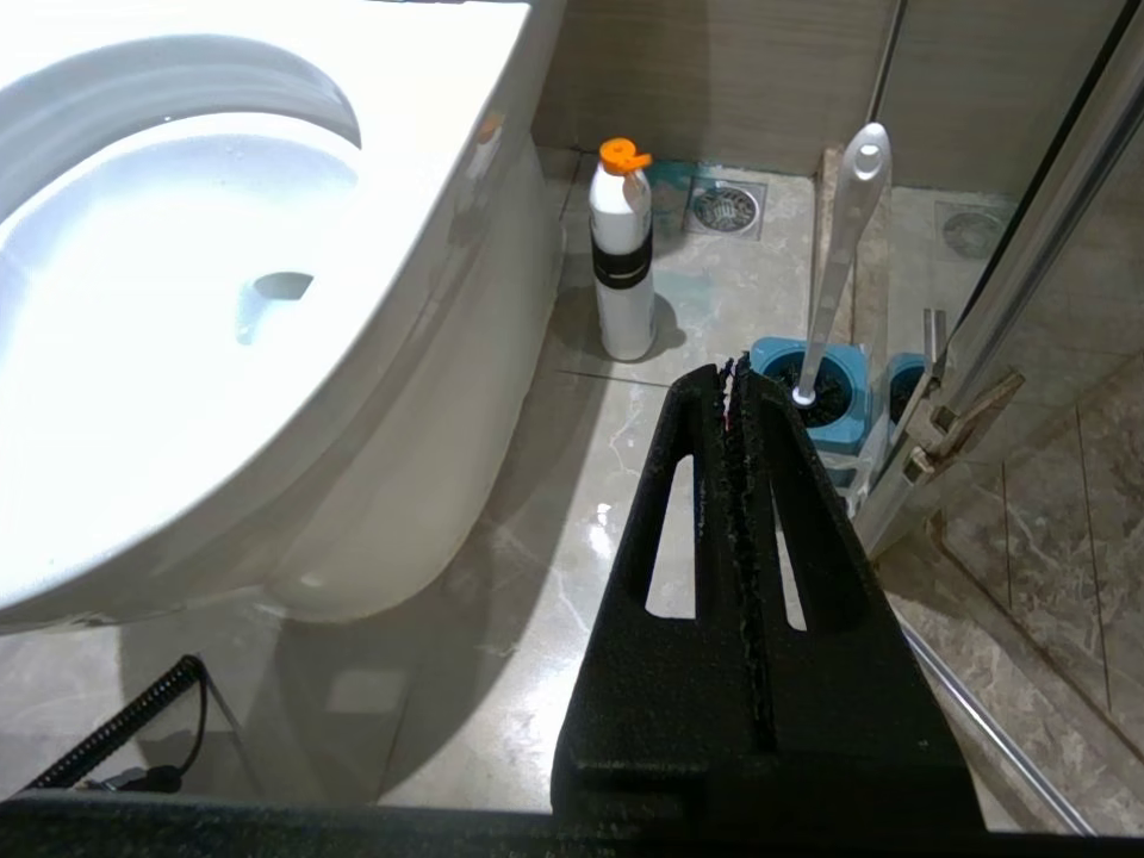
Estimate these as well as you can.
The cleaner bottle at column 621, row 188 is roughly 5.6 cm across.
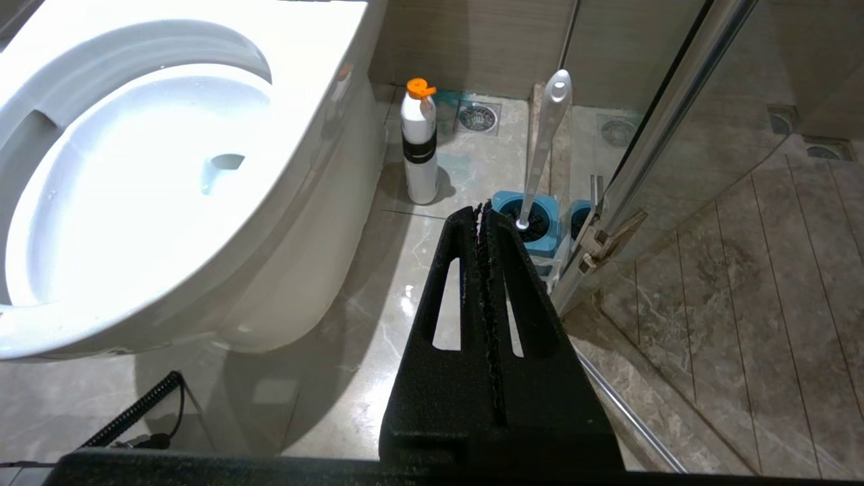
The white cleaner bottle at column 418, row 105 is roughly 5.6 cm across.
